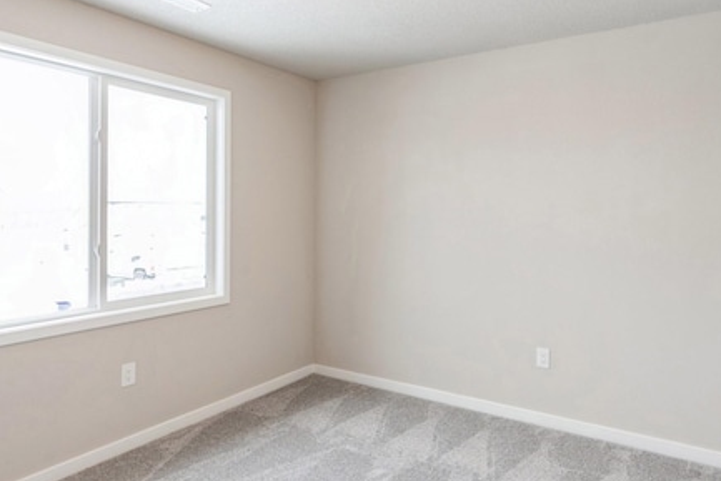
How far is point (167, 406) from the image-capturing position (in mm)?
3311

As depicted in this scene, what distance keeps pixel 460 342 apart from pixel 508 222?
0.92 meters

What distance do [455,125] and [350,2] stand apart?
1260mm

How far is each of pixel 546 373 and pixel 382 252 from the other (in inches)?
57.9

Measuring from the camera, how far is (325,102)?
13.9ft

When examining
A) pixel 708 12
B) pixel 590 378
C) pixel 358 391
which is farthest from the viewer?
pixel 358 391

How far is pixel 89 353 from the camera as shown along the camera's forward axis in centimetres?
292

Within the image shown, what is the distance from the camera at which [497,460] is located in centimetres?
284

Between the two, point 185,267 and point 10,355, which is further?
point 185,267

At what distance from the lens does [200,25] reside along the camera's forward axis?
9.92ft

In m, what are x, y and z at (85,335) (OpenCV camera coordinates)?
(-1.46, 0.50, 2.90)

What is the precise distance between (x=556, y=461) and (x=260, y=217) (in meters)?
2.51

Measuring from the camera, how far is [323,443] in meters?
3.10

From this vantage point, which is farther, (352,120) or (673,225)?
(352,120)

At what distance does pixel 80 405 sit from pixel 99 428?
0.18 m

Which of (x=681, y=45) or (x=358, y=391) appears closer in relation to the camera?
(x=681, y=45)

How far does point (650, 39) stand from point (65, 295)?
3567mm

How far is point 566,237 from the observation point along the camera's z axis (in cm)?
312

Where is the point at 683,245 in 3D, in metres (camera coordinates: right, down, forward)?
(1.81, 0.03, 2.73)

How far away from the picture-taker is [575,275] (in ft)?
10.2

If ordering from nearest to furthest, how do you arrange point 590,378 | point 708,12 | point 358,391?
1. point 708,12
2. point 590,378
3. point 358,391

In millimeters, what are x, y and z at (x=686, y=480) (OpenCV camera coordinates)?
(1661, 1212, 2556)

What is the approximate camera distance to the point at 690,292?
2.73 metres
